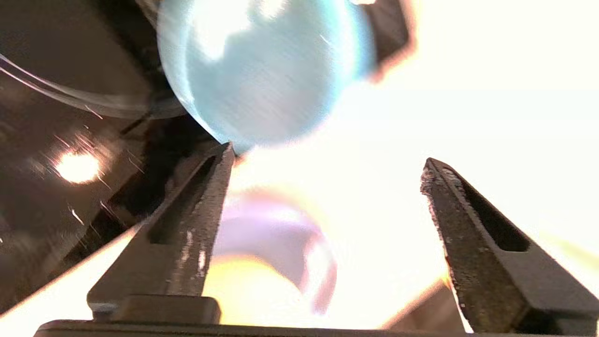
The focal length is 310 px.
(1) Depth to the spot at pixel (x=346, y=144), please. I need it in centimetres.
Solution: 28.7 centimetres
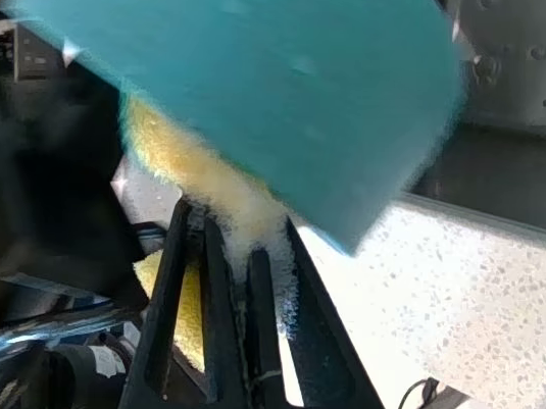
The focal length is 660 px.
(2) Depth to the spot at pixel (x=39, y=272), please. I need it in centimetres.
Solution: 19.2 centimetres
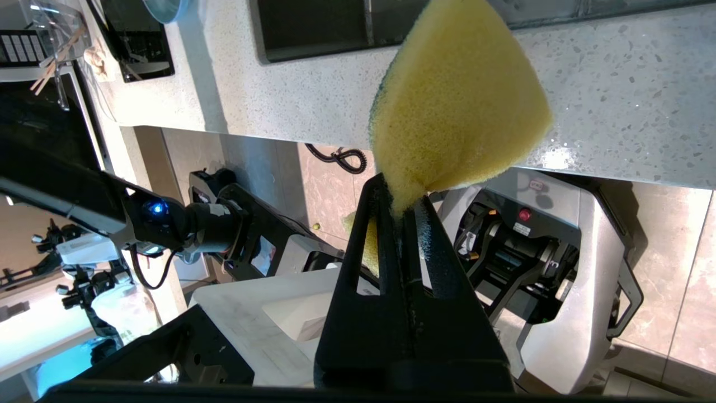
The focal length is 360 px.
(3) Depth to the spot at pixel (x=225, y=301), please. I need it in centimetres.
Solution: 32.4 centimetres
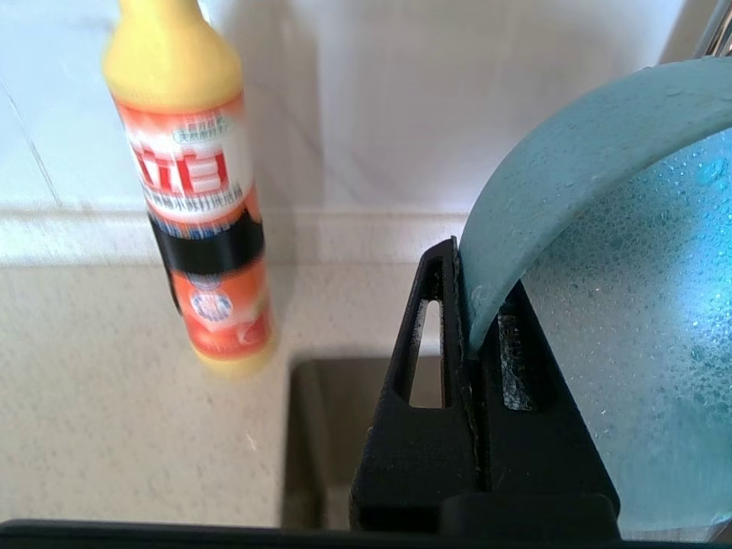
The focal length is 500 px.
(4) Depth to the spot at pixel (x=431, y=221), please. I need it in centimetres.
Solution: 43.8 centimetres
